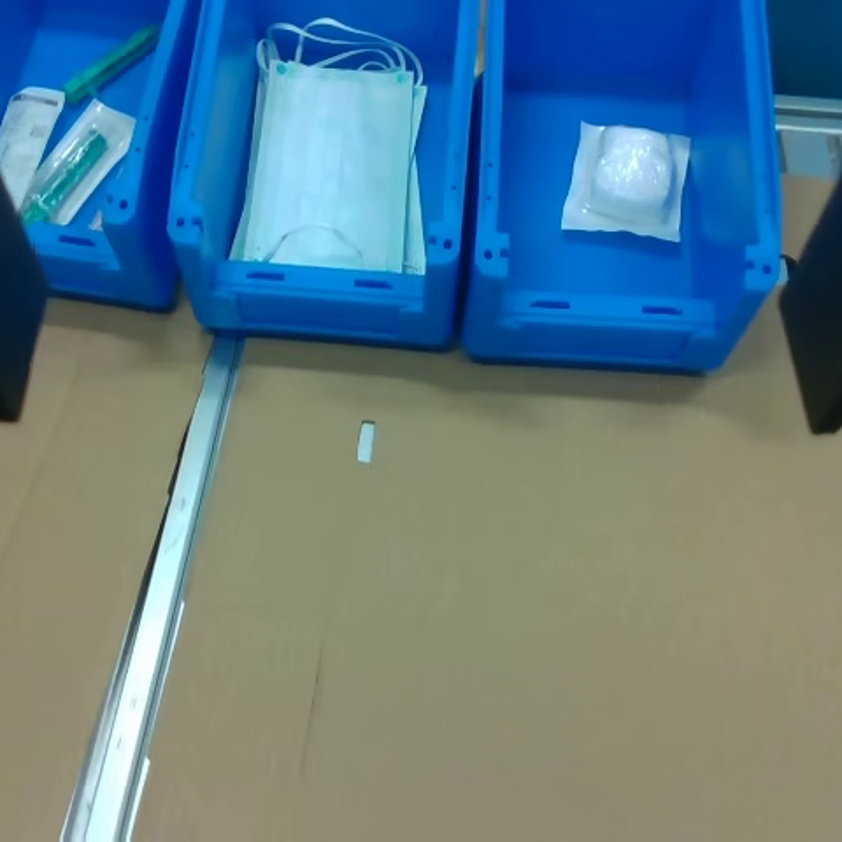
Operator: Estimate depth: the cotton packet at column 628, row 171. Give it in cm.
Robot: 66 centimetres.
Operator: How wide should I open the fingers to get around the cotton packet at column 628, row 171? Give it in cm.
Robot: Approximately 7 centimetres.
